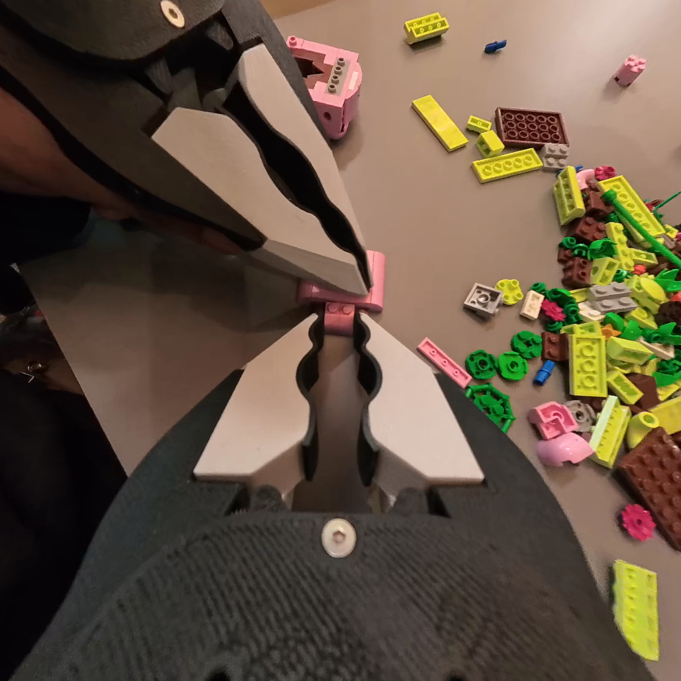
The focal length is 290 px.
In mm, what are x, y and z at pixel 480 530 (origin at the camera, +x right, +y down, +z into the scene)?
(27, 36, 55)

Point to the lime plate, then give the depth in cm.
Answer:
(635, 608), 12.4 cm

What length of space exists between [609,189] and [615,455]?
0.167 m

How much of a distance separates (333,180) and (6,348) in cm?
27.7

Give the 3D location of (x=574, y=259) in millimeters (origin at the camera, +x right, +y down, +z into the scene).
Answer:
(141, -49, 172)

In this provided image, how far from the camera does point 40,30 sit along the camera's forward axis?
0.199ft

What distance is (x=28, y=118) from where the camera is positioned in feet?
0.272

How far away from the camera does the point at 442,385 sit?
0.089 metres

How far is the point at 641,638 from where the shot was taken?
0.396ft

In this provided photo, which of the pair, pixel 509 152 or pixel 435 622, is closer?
pixel 435 622

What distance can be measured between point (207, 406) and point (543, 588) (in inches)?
3.17

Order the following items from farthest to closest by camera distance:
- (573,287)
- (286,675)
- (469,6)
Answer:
(469,6) > (573,287) > (286,675)

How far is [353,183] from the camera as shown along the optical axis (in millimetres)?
185

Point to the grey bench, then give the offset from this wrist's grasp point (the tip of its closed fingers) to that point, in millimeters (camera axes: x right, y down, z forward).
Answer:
(424, 228), offset (53, -56, 27)

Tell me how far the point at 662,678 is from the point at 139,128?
0.283 m

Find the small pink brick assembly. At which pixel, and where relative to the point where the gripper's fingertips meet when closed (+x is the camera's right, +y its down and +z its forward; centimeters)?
[372, 285], offset (1.7, -1.5, 0.0)

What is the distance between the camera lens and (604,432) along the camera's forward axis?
14.4 cm

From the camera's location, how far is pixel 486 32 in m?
0.236

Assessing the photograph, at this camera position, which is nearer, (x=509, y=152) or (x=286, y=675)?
(x=286, y=675)

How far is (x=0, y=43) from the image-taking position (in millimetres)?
60
